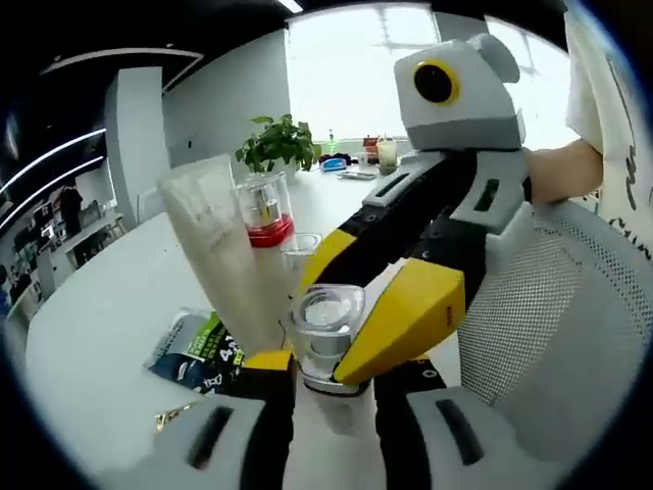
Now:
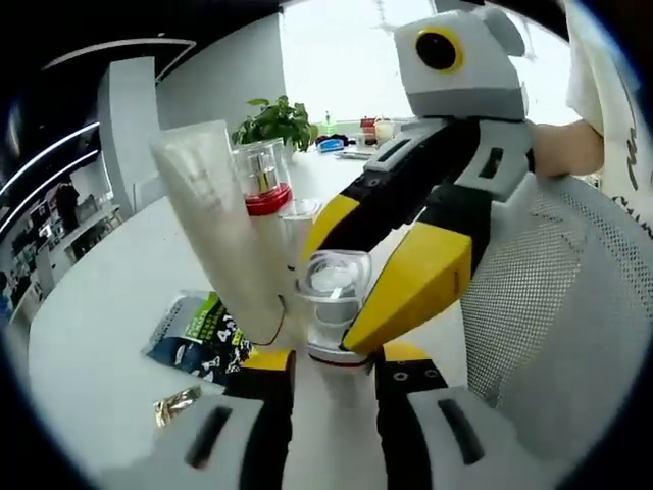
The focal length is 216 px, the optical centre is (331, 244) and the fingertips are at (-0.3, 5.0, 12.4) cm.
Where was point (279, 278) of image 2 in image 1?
[279, 304]
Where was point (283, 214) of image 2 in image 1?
[284, 249]
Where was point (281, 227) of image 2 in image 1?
[282, 257]
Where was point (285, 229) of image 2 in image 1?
[286, 259]
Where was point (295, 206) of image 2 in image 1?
[296, 241]
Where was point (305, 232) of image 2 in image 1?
[305, 262]
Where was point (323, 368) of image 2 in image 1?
[317, 397]
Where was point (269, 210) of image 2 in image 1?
[272, 243]
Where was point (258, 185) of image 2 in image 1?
[261, 217]
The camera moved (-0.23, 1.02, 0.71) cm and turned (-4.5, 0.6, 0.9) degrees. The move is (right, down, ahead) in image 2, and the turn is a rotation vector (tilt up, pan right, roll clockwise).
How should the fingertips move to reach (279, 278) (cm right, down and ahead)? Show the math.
Same point in image 1: (279, 304)
Lens distortion: too large to triangulate
Estimated depth ≈ 15.5 cm
Right of the camera = (x − centre x) × depth ÷ focal length = (279 − 331) × 15.5 ÷ 216 = -3.7 cm
Down from the camera = (y − centre y) × depth ÷ focal length = (278 − 244) × 15.5 ÷ 216 = 2.4 cm
Offset = (right, down, depth) − fingertips = (-3.7, 2.4, 15.5) − (-0.3, 5.0, 12.4) = (-3.4, -2.6, 3.1) cm
If I closed now, would that point be between the fingertips? no
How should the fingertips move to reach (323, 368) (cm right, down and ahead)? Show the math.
Same point in image 1: (317, 397)
Lens distortion: too large to triangulate
Estimated depth ≈ 9.8 cm
Right of the camera ≈ -0.4 cm
Down from the camera ≈ 6.3 cm
Offset = (right, down, depth) − fingertips = (-0.4, 6.3, 9.8) − (-0.3, 5.0, 12.4) = (-0.1, 1.3, -2.6) cm
If I closed now, would that point be between the fingertips? maybe
